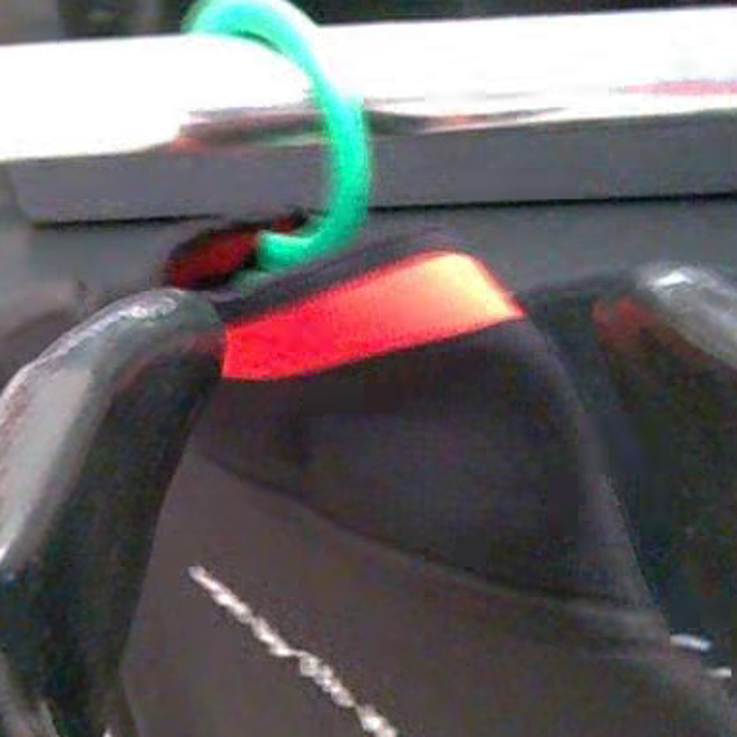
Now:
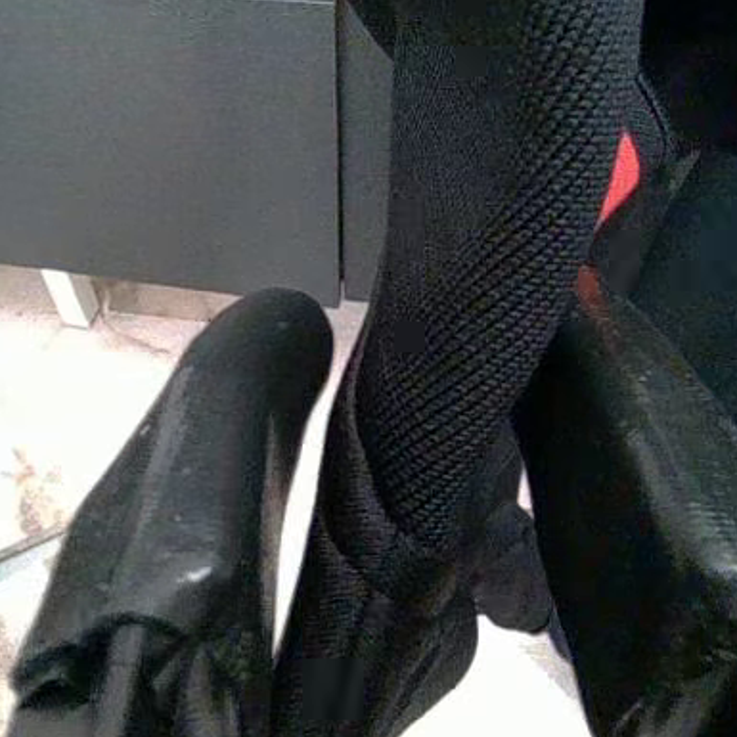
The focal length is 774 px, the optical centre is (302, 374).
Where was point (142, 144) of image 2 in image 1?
hidden
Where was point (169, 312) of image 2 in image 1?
hidden
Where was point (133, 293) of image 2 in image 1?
hidden
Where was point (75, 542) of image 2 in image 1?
on the gripper
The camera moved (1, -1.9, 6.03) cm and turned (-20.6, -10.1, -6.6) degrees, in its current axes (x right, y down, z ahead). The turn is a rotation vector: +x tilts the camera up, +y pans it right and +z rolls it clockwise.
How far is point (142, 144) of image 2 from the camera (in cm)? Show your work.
Same point in image 1: hidden, so can't triangulate
Estimated depth ≈ 62.5 cm
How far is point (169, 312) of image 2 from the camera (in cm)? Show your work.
Same point in image 1: hidden, so can't triangulate
Estimated depth ≈ 108.2 cm
